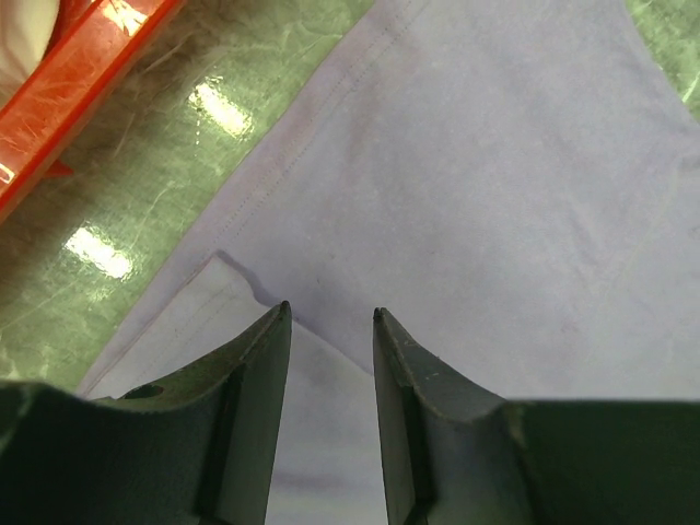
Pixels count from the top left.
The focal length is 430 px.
**Question:** Please tell me the depth of the point at (232,489) as seen from the camera. Measure in m. Just the number.
**Answer:** 0.079

**Question:** What's the depth of the point at (116,63) in this frame, in m? Just the number.
**Answer:** 0.112

**Question:** Compute the depth of the point at (56,291) in camera coordinates. Measure in m. Just the number.
**Answer:** 0.188

